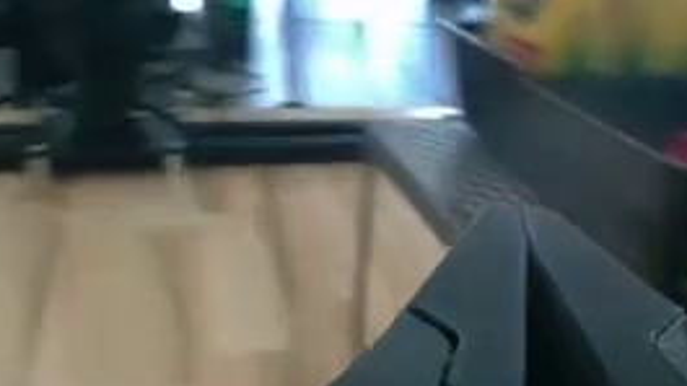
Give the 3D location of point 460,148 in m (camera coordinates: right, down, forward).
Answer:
(0.056, -0.021, 0.391)

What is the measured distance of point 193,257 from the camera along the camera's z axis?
1.902ft

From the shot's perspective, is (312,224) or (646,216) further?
(312,224)

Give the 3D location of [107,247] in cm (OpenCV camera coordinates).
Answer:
(-15.4, 3.4, 59.2)

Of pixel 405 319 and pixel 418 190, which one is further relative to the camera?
pixel 418 190

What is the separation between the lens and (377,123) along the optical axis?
1.382ft

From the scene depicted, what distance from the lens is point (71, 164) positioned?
2.389ft

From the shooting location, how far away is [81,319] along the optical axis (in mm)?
504

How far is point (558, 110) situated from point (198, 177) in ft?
1.533

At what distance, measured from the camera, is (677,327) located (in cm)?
7.1

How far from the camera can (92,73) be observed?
72.4cm

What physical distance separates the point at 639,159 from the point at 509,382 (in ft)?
0.641

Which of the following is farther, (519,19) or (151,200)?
(151,200)

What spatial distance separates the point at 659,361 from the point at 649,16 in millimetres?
313

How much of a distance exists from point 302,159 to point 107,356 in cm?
33.1

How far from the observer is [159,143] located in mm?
754

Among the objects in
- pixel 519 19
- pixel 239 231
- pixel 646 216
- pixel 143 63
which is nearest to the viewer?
pixel 646 216

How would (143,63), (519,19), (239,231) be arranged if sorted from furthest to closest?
1. (143,63)
2. (239,231)
3. (519,19)

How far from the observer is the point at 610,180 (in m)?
0.264

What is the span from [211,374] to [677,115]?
0.886 feet

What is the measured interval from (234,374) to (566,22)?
25.1 cm

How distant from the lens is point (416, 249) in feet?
1.985

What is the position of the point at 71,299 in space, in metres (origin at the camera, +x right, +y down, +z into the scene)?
(-0.156, 0.060, 0.525)
